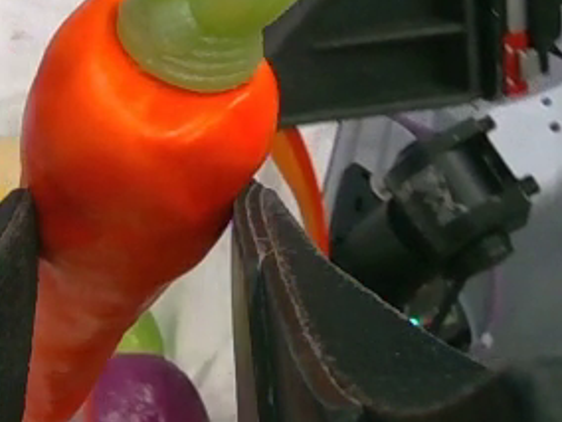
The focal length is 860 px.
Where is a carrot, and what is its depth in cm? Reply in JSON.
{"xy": [155, 100], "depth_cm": 12.3}
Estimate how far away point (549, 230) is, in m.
0.801
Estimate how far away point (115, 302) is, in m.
0.152
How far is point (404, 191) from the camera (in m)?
0.545
